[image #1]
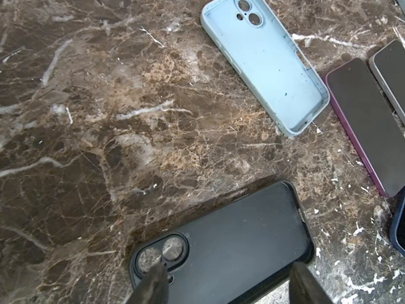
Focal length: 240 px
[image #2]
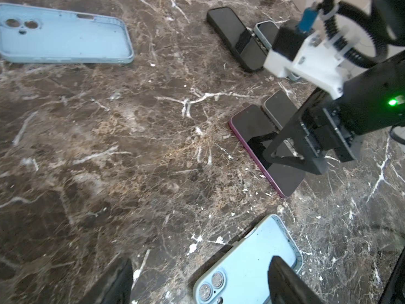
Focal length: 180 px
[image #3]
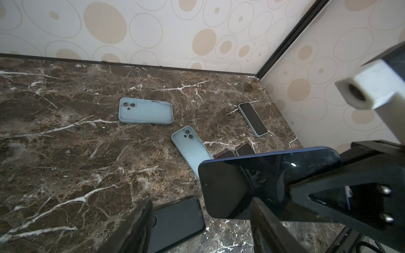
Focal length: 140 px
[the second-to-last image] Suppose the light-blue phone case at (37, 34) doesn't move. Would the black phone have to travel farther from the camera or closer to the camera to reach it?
closer

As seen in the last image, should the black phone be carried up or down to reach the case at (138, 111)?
up

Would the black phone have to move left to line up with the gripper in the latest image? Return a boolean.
true

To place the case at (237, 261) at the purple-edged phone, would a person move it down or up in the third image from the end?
up

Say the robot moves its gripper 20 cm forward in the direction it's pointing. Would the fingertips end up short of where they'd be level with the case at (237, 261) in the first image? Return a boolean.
false

